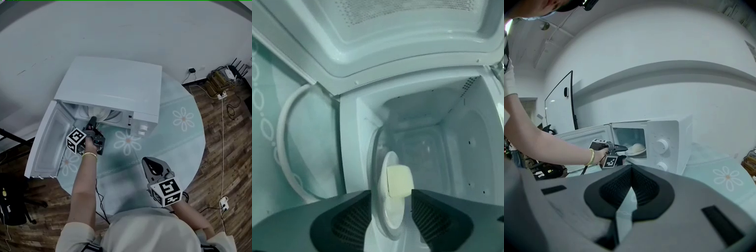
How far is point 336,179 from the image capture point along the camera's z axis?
12.4 centimetres

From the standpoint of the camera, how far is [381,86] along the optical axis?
13.5 cm

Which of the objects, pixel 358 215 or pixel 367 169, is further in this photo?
pixel 367 169

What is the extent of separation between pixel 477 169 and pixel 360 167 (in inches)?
9.11

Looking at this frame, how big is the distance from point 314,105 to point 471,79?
0.704 ft

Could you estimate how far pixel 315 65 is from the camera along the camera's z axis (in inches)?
3.82

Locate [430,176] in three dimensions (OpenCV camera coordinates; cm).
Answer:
(18.2, 17.8, 30.2)

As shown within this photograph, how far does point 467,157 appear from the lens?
18.2 centimetres

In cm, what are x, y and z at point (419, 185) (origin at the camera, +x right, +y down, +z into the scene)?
(14.8, 21.5, 30.8)

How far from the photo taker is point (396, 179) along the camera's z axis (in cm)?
14.8

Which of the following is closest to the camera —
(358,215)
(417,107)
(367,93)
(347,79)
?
(358,215)

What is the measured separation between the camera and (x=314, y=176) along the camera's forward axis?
0.10 meters

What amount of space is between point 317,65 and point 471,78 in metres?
0.19

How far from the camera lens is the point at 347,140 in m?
0.13

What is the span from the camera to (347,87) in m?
0.13

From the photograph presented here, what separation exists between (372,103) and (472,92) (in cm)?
16.1

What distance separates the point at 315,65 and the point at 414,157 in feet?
1.19

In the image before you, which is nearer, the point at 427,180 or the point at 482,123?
the point at 482,123

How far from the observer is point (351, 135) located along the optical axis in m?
0.13

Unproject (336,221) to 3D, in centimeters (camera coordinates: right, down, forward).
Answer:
(-2.6, 5.3, 4.2)

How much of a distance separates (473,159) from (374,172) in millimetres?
215

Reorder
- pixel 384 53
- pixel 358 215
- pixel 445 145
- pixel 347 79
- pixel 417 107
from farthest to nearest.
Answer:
pixel 445 145
pixel 417 107
pixel 347 79
pixel 384 53
pixel 358 215

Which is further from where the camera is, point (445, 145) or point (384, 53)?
point (445, 145)
